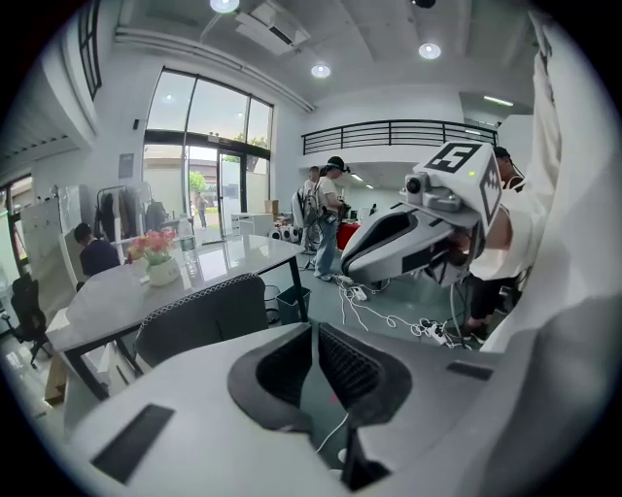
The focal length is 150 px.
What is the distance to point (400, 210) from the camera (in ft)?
0.51

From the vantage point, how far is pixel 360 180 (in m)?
5.32

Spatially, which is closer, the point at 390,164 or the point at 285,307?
the point at 285,307

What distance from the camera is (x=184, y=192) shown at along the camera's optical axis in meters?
2.67

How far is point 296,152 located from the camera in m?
4.74

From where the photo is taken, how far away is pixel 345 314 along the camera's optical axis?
1.35 m

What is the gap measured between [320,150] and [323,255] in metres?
4.43

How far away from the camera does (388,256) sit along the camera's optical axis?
4.08 inches

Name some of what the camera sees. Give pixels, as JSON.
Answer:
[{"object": "chair", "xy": [209, 315]}]

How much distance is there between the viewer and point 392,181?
4.61 meters

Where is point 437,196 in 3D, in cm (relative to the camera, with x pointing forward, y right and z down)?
(11.5, 12.3, -5.2)

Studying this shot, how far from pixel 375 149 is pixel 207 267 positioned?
4.76 metres

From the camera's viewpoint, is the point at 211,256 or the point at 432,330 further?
the point at 432,330

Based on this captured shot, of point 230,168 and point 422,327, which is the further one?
point 230,168

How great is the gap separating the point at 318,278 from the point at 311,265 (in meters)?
0.40

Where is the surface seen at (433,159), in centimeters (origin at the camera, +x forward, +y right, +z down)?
(12.8, 14.2, -10.6)

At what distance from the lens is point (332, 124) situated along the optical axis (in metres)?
4.09

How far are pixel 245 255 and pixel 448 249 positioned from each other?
770 mm
